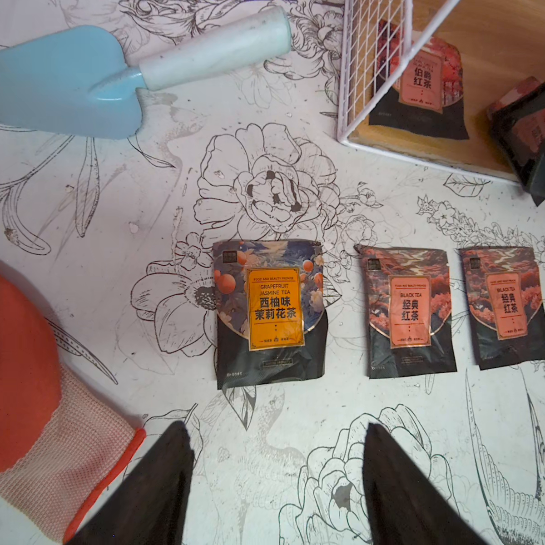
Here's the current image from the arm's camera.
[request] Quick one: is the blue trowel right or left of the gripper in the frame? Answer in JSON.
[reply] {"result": "left"}
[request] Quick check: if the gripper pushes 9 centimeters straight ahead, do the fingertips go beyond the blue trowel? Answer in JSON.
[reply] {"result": false}
